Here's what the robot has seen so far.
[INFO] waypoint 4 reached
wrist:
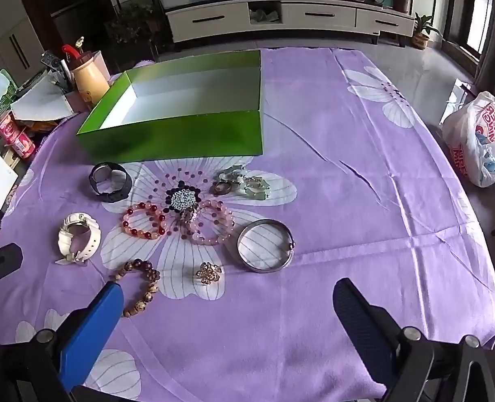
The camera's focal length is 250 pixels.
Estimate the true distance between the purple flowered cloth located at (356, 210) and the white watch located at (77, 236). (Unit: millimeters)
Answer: 361mm.
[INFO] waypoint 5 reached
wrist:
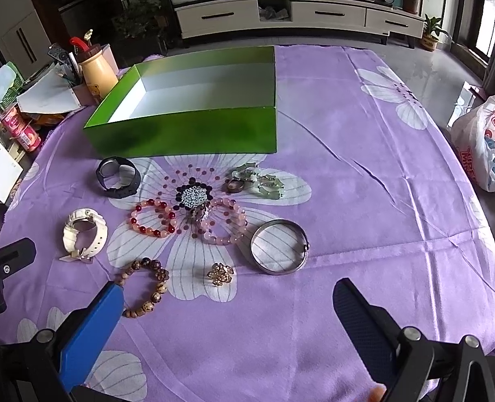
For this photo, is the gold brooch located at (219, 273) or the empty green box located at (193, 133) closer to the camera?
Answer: The gold brooch.
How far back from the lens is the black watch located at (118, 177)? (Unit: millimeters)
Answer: 329mm.
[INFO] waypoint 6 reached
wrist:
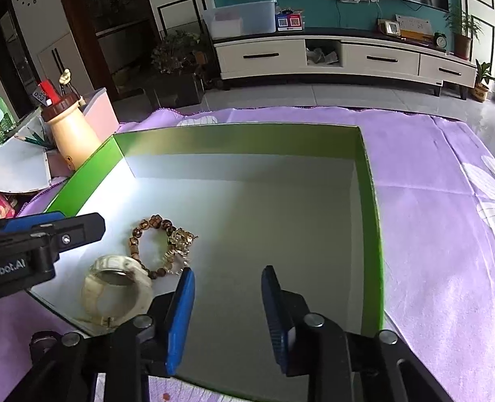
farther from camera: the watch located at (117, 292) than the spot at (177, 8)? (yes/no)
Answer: No.
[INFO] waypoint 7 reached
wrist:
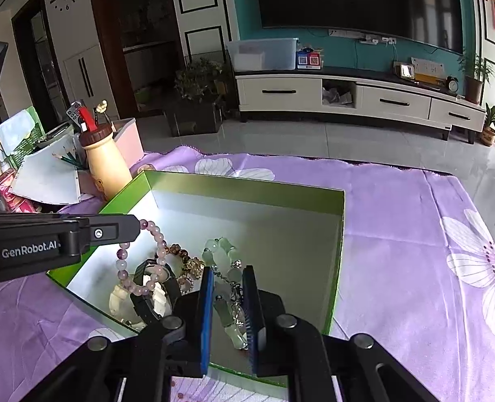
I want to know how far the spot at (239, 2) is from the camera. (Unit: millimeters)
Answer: 1480mm.
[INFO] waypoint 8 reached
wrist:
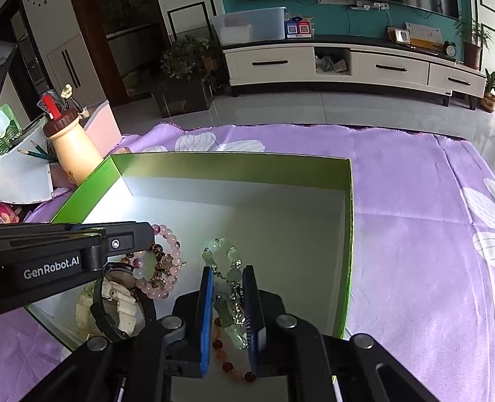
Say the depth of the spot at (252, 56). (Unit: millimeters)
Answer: 1458mm.
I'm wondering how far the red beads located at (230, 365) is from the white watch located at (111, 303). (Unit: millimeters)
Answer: 106mm.
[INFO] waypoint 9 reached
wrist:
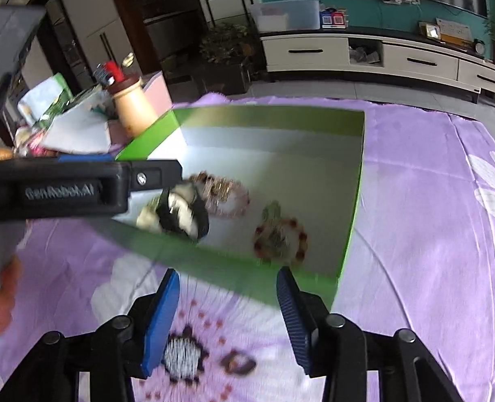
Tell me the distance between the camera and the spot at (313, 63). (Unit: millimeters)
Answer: 1511mm.
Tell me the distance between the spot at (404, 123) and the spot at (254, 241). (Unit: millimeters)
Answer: 320mm.
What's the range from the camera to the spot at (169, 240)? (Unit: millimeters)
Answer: 171mm.
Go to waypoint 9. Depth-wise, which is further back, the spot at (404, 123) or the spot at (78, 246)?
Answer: The spot at (404, 123).
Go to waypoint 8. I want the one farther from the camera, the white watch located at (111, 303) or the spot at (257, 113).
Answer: The spot at (257, 113).
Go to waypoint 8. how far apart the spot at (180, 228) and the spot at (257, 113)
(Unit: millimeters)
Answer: 1337mm.
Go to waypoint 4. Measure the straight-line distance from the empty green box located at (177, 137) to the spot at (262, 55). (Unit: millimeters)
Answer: 375mm.
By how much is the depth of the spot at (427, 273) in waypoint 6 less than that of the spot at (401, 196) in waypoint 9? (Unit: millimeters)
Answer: 77mm.
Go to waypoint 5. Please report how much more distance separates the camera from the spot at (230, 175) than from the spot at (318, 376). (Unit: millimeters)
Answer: 136mm.
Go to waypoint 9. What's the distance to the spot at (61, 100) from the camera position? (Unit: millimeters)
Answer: 522mm.
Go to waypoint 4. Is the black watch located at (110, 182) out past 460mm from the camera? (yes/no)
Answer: No.
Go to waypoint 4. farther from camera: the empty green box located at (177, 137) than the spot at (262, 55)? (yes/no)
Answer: No.
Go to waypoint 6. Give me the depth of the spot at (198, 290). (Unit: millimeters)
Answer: 189mm.
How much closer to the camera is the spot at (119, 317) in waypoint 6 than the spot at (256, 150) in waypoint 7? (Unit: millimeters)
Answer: 1301mm.
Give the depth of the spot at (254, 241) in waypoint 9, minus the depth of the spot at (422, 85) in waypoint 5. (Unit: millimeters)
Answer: -998mm.
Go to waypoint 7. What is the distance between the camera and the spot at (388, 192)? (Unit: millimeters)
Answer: 366mm.
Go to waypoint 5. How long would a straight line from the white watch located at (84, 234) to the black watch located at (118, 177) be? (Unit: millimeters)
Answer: 97mm.
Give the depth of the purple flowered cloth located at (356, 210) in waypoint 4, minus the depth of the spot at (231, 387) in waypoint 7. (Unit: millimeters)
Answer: 100mm.
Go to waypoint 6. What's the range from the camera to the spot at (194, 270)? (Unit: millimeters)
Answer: 203mm.
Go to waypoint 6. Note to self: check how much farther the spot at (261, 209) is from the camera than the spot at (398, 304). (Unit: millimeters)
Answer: 86mm.
